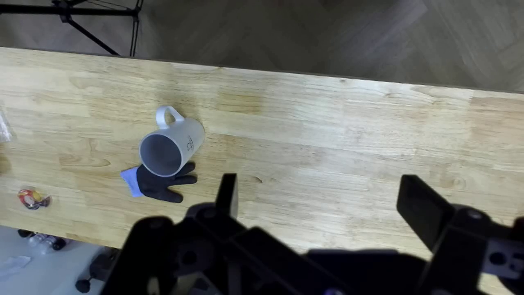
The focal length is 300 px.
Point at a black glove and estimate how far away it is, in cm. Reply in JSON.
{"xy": [153, 183], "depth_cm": 70.1}
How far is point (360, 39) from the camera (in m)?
1.13
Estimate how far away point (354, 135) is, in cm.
57.8
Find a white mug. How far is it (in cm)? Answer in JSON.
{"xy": [161, 146], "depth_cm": 59.7}
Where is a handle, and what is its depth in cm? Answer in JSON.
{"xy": [164, 107], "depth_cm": 53.6}
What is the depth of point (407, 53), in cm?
111.9
